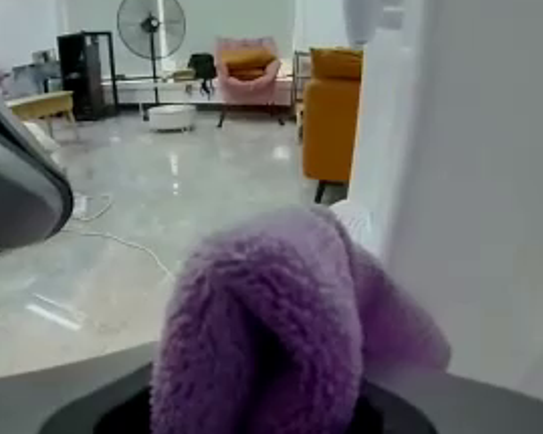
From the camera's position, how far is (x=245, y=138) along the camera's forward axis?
95.79 inches

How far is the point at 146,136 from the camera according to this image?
2465 mm

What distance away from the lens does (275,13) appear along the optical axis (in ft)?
9.80

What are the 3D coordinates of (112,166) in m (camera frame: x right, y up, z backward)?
(-1.026, 0.312, -1.785)

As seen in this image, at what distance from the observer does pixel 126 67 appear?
3550mm

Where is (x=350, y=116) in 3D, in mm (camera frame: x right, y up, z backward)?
(304, 380, -1101)

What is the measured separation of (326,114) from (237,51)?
2.15 metres

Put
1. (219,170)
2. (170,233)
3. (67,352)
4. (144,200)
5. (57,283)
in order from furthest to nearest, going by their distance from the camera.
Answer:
(219,170)
(144,200)
(170,233)
(57,283)
(67,352)

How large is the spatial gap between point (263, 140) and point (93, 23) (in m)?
3.36

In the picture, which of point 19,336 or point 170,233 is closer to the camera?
point 19,336

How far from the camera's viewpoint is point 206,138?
2.42 meters

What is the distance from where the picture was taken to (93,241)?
106.9 cm

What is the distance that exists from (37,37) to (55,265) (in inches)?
186.72

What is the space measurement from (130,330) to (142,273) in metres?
0.23

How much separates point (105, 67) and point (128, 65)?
31.1 centimetres

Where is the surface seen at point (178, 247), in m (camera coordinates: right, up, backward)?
(-0.334, -0.113, -1.070)

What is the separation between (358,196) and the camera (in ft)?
1.16

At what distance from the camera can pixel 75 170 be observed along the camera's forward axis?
67.27 inches

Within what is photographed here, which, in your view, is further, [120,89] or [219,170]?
[120,89]

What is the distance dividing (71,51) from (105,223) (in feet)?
9.96

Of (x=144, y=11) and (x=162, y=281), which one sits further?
(x=144, y=11)

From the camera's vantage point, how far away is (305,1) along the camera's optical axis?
2728mm

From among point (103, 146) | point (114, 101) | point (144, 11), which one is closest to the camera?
point (103, 146)
